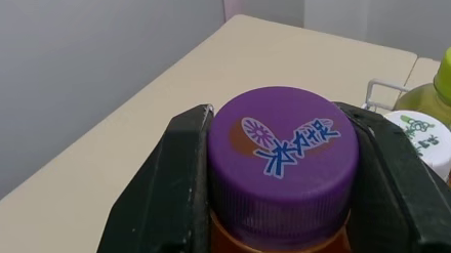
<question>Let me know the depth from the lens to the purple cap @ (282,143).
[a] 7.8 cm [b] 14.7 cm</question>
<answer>a</answer>
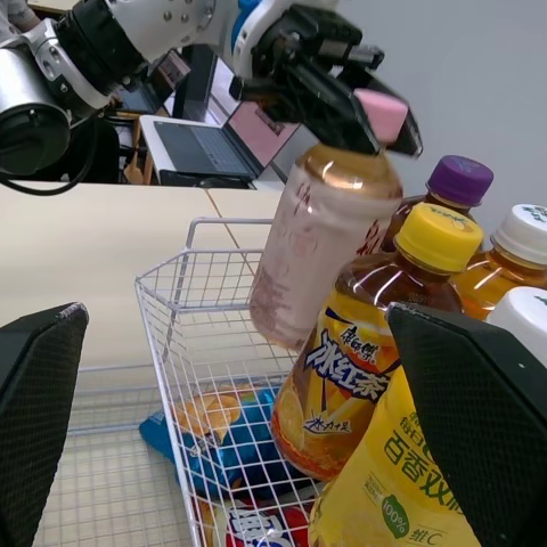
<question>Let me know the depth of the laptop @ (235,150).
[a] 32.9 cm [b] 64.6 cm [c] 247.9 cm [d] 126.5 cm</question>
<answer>d</answer>
